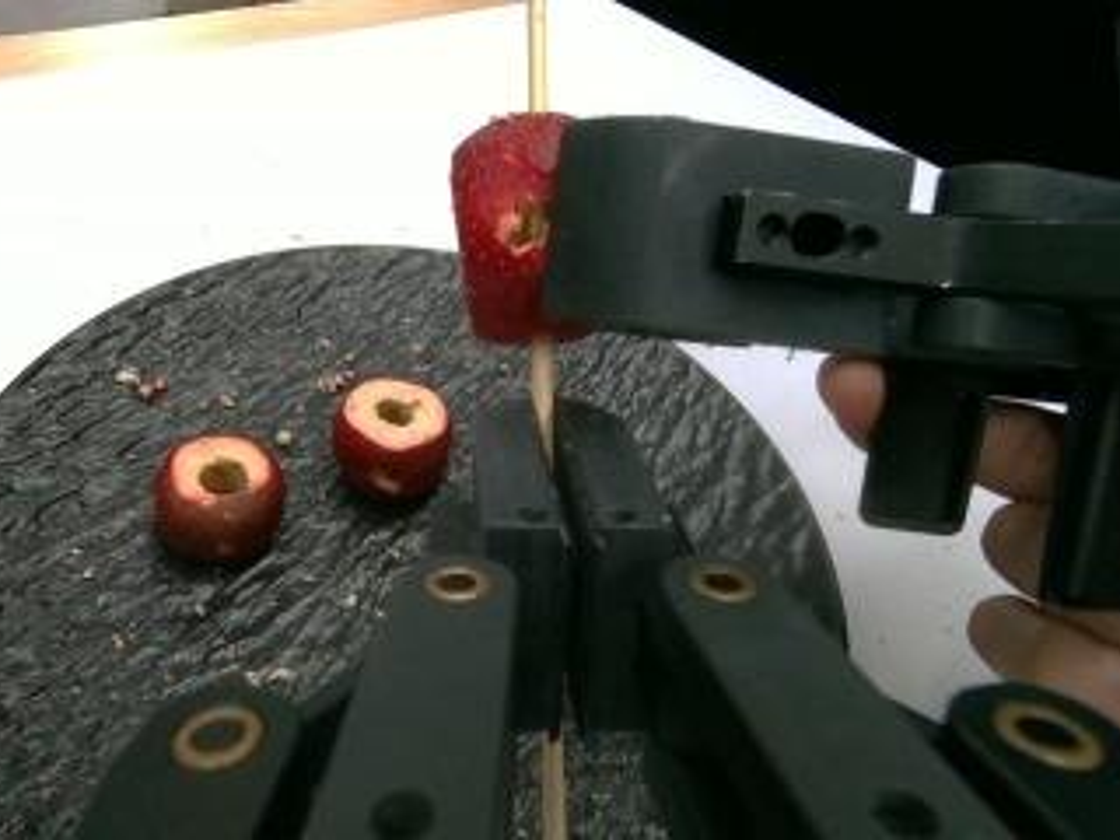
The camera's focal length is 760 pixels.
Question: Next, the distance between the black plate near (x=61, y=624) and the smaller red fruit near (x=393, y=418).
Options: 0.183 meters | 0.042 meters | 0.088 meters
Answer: 0.088 meters

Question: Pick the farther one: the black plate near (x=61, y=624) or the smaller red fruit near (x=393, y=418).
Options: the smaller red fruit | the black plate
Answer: the smaller red fruit

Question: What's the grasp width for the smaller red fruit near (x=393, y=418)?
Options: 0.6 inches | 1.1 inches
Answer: 1.1 inches

